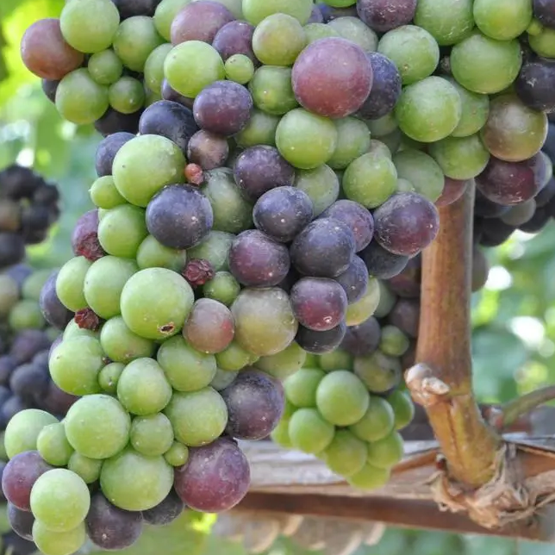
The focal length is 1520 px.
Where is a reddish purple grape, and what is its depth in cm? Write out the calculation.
Location: (332, 77)
Edge pixels: (293, 86), (371, 69)
Size in the image = √((371 − 293)² + (86 − 69)²) = 80 px
Real size ≈ 1.6 cm
Depth = focal length × real size ÷ size in the image = 1520 × 1.6 ÷ 80 = 30.4 cm
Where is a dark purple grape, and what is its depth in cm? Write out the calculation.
Location: (213, 477)
Edge pixels: (182, 499), (244, 454)
Size in the image = √((244 − 182)² + (499 − 454)²) = 77 px
Real size ≈ 1.5 cm
Depth = focal length × real size ÷ size in the image = 1520 × 1.5 ÷ 77 = 29.6 cm
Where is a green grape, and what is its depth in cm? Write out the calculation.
Location: (135, 481)
Edge pixels: (98, 480), (172, 481)
Size in the image = √((172 − 98)² + (481 − 480)²) = 74 px
Real size ≈ 1.4 cm
Depth = focal length × real size ÷ size in the image = 1520 × 1.4 ÷ 74 = 28.8 cm
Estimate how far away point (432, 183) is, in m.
0.318
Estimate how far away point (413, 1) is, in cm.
31.6
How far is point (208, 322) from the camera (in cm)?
28.8
